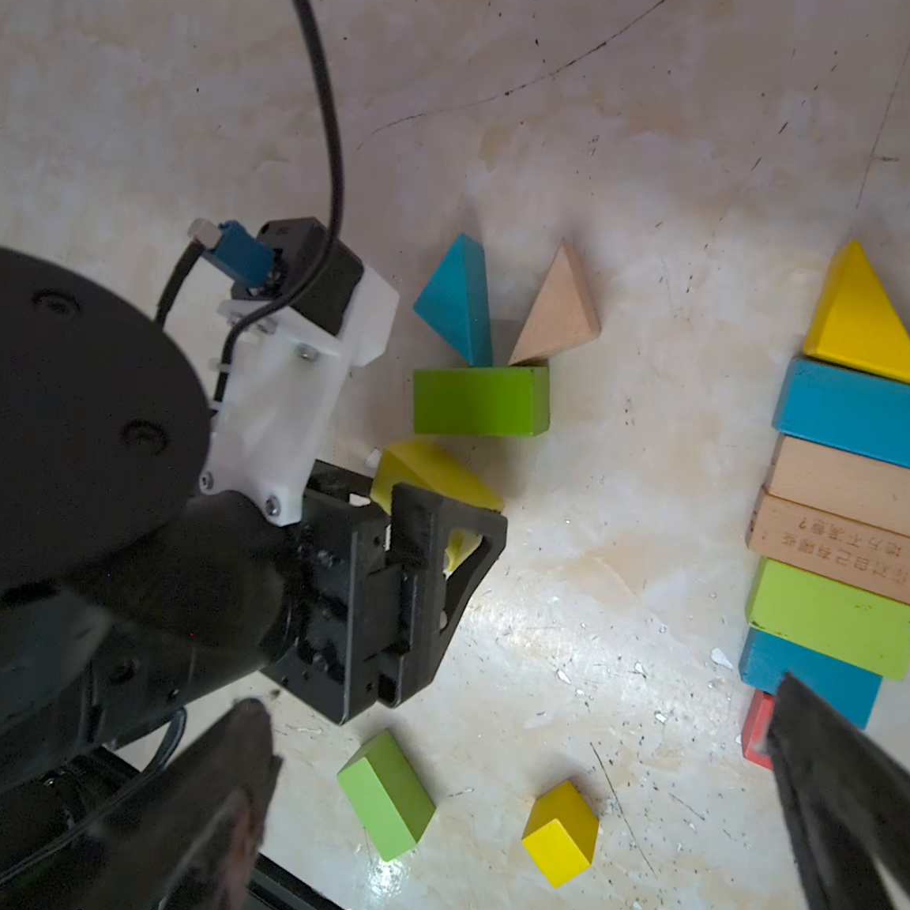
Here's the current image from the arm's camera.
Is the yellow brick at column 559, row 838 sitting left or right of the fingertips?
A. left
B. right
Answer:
B.
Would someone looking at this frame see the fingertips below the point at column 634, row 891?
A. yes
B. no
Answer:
B.
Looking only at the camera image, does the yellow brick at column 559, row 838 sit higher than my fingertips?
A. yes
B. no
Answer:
B.
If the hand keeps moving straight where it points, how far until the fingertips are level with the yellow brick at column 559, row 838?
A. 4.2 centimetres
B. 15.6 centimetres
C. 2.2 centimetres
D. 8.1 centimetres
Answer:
D.
